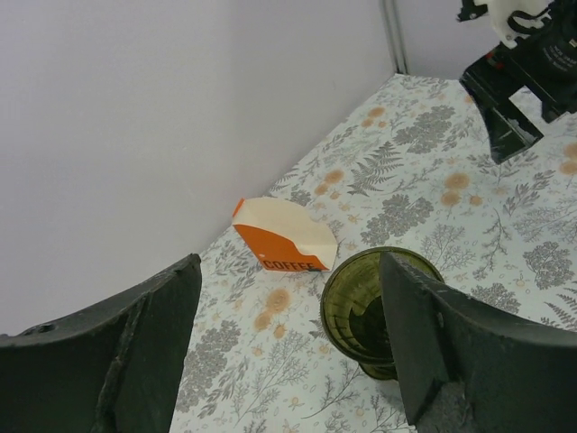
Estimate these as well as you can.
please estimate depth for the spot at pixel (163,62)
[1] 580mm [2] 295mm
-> [1]
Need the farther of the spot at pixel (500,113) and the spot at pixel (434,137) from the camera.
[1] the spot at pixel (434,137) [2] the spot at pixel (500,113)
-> [1]
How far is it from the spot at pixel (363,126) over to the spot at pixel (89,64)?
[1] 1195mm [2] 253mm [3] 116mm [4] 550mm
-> [4]
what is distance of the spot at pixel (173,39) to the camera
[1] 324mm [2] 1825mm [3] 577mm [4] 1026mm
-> [3]
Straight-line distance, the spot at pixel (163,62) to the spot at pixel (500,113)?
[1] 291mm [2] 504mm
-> [2]
